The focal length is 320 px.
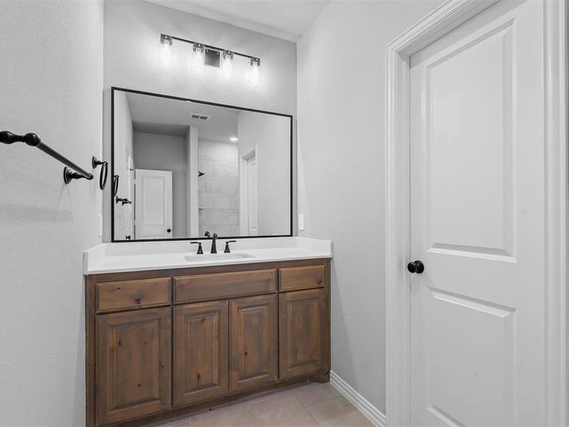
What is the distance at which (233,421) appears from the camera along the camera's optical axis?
1795mm

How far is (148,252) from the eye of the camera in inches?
86.4

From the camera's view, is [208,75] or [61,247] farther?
[208,75]

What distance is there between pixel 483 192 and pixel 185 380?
1.79 meters

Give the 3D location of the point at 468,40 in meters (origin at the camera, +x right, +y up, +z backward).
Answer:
(0.78, 0.74, -1.34)

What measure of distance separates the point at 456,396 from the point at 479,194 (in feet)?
2.93

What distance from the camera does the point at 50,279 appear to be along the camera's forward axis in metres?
0.98

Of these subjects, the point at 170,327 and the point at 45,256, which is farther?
the point at 170,327

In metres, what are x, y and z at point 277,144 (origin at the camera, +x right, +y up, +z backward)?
(-0.05, 0.57, -2.61)

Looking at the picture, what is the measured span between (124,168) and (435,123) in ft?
6.29

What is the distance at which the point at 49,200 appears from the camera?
97cm

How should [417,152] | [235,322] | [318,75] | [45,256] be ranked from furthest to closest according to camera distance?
[318,75]
[235,322]
[417,152]
[45,256]

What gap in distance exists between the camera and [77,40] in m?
1.33

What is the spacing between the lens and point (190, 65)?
7.70ft

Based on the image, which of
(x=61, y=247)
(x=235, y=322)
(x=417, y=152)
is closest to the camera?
(x=61, y=247)

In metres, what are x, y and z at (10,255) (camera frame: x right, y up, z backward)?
(-0.60, -0.09, -0.70)

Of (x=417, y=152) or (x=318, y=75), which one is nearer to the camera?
(x=417, y=152)

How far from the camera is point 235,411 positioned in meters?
1.89

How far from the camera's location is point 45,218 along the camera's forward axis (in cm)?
93

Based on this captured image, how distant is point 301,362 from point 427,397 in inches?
32.5

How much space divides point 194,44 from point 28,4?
1.68 meters

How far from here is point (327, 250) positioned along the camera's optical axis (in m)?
2.23

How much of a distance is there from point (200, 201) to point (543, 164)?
202 cm
